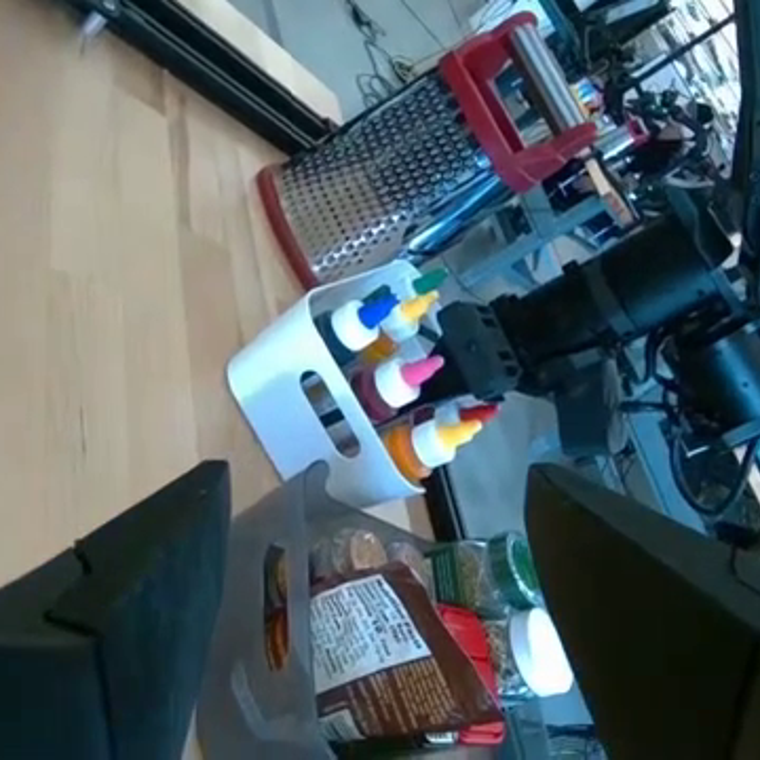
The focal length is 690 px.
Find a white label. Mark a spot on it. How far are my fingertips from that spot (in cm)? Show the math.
Where the fingertips would meet: at (388, 493), depth: about 10.9 cm
White label: at (364, 634), depth: about 30.6 cm
Forward = object depth - fingertip depth = 30.6 - 10.9 = 19.7 cm
Right of the fingertips: about 0.8 cm
Down from the fingertips: about 9.7 cm
Distance = sqrt(forward^2 + right^2 + down^2) = sqrt(19.7^2 + 0.8^2 + 9.7^2) = 22.0 cm
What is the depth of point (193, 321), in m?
0.446
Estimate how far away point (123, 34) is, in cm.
52.6
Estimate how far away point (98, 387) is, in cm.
36.2
